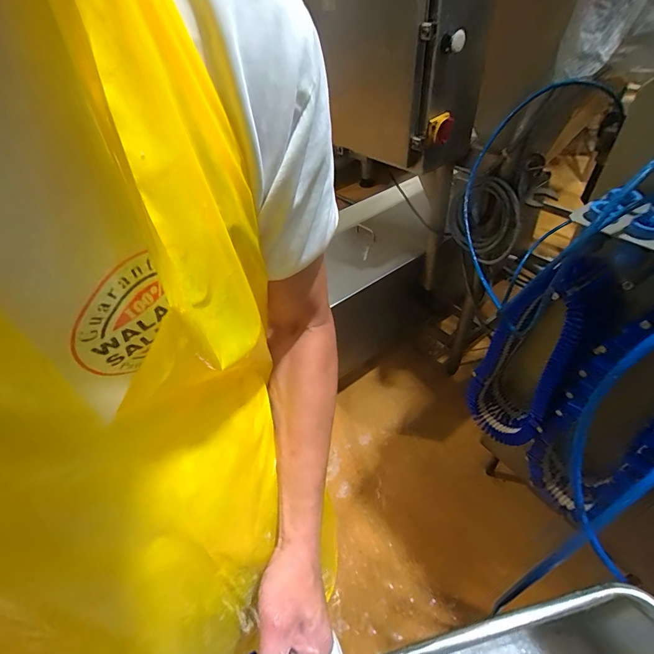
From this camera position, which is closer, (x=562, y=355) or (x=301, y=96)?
(x=301, y=96)

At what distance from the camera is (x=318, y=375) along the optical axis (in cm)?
39.2

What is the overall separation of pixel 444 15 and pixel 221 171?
2.799ft

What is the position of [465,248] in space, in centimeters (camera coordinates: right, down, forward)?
(42.9, -24.1, 112.5)

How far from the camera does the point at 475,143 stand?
1.055 meters

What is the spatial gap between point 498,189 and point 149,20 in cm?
104.0

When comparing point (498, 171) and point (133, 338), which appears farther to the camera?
point (498, 171)

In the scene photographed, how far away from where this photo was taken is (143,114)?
0.484 feet

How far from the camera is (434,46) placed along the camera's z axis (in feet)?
2.527

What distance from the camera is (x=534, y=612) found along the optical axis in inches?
19.20

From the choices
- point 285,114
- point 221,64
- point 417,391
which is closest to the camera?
point 221,64

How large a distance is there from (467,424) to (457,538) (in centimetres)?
40.2

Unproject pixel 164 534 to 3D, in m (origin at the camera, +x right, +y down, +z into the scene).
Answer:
(-0.102, 0.131, 0.229)

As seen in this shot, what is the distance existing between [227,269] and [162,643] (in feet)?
1.017

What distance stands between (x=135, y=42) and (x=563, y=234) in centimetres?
273.1

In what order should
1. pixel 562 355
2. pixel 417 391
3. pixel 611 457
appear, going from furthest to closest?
pixel 417 391, pixel 611 457, pixel 562 355

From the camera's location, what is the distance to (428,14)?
738 millimetres

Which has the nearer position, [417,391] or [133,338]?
[133,338]

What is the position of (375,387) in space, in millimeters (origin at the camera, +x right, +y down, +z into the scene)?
(221, 275, 1651)

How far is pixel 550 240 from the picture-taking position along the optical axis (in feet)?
7.952

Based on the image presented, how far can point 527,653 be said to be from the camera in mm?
658

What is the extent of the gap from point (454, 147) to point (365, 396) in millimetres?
1020

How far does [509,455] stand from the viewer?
1018 mm
